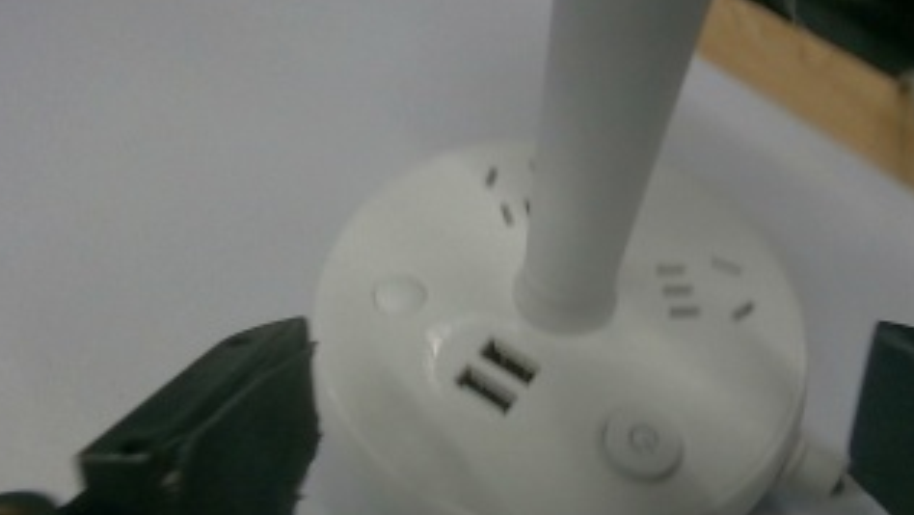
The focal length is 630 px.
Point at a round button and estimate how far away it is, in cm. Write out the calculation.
Pixel: (640, 444)
Opposite edges: (602, 435), (677, 460)
Apparent span = √((677 - 602)² + (460 - 435)²) = 79 px
Physical span ≈ 1.5 cm
Depth = focal length · physical span / apparent span = 630 · 1.5 / 79 = 12.0 cm
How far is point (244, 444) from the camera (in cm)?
7.2
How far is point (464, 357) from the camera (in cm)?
13.7
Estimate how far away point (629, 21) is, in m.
0.09
